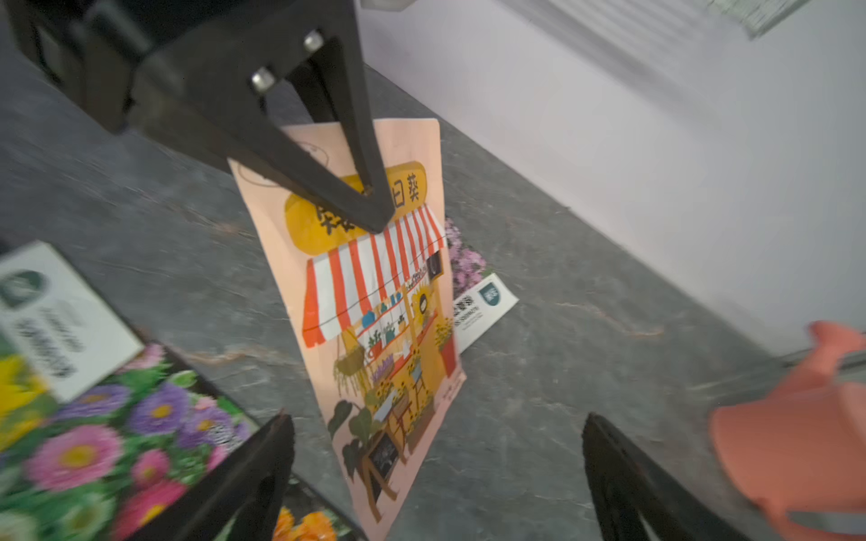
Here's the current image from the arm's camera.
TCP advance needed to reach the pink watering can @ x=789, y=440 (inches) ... 5
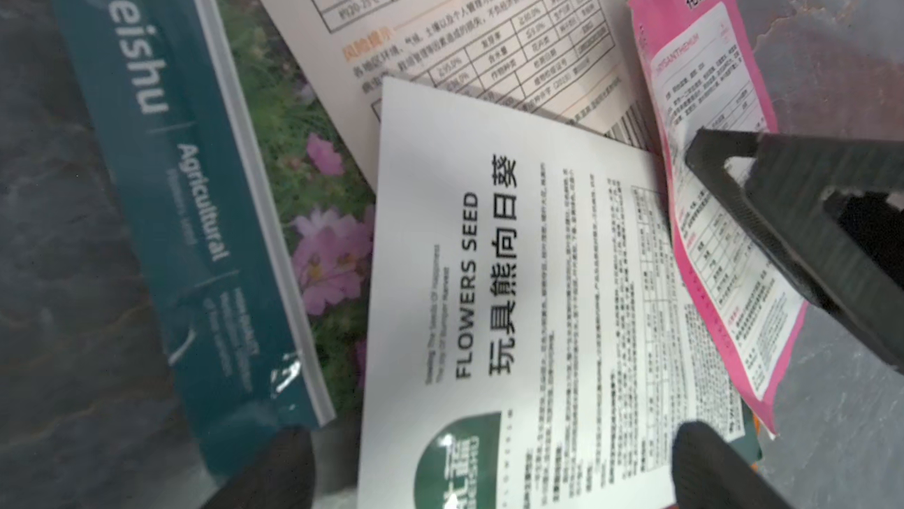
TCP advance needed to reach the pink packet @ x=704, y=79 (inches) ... 5
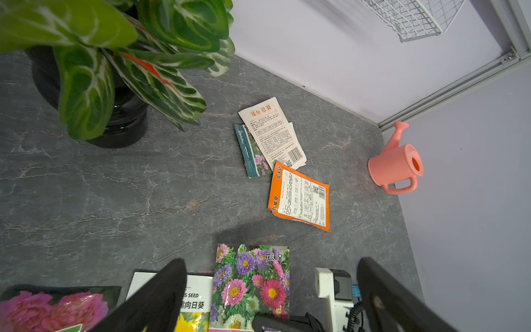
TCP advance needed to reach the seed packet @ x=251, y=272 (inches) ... 4
